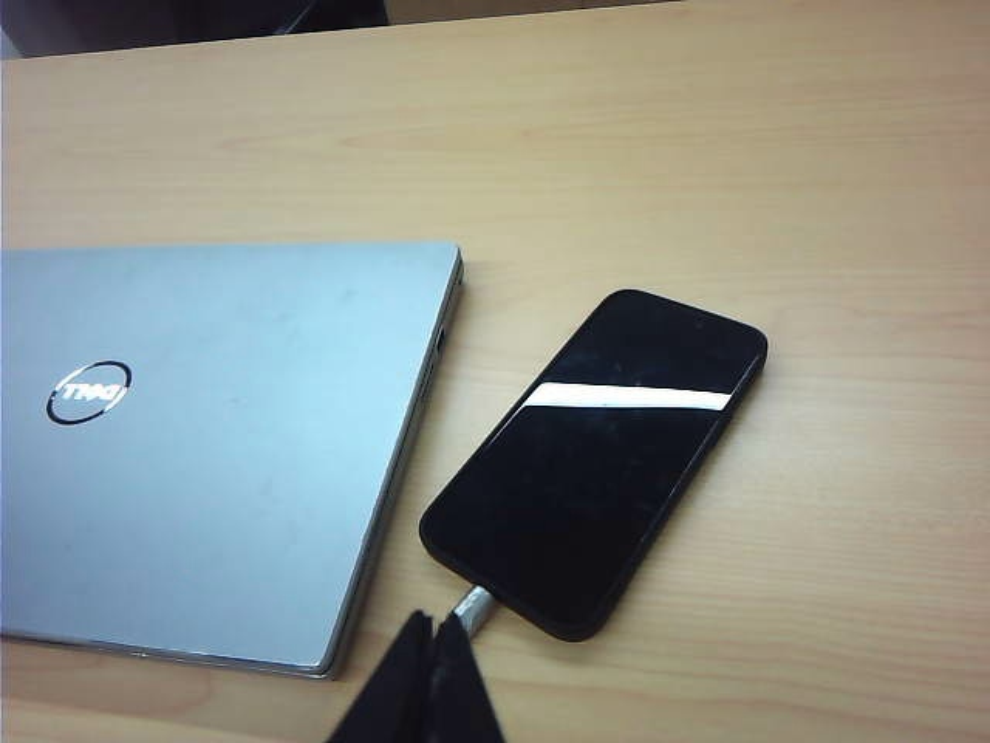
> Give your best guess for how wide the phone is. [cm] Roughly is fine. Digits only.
8
